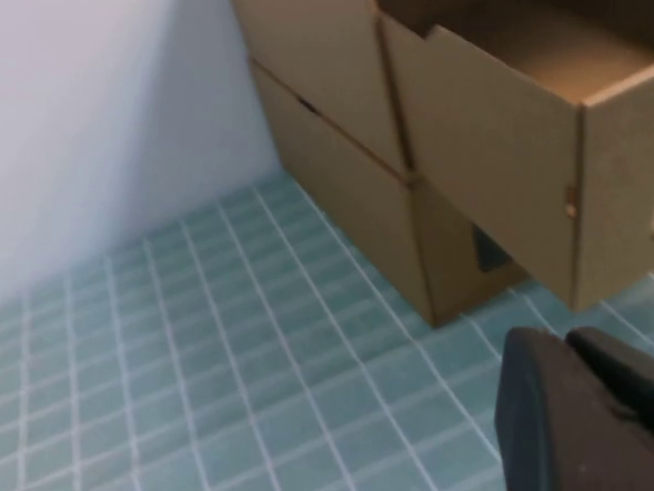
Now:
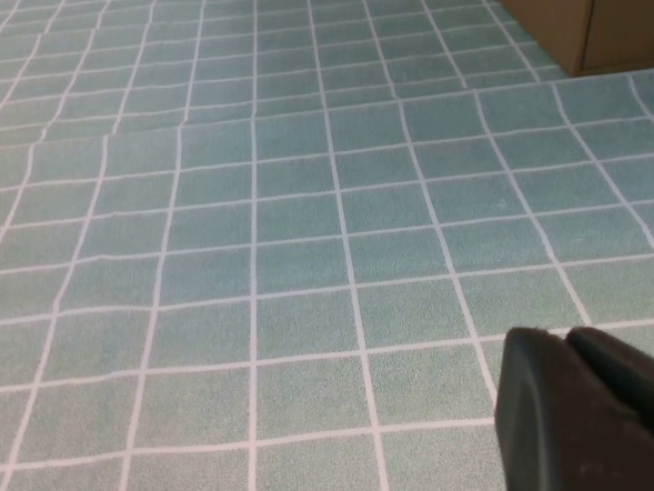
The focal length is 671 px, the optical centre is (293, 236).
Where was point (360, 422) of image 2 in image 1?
out of view
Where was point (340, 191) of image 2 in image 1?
out of view
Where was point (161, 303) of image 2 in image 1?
out of view
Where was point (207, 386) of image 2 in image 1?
out of view
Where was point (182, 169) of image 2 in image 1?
out of view
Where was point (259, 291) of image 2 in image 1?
out of view
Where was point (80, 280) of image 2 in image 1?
out of view
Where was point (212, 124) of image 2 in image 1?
[161, 456]
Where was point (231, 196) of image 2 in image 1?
out of view
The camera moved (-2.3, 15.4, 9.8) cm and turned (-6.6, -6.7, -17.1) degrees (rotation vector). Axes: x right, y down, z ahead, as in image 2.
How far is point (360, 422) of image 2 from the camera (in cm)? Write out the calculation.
Same point in image 1: out of view, so can't triangulate
Depth ≈ 25.9 cm
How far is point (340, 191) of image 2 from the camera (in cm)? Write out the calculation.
Same point in image 1: out of view, so can't triangulate
Depth ≈ 37.4 cm
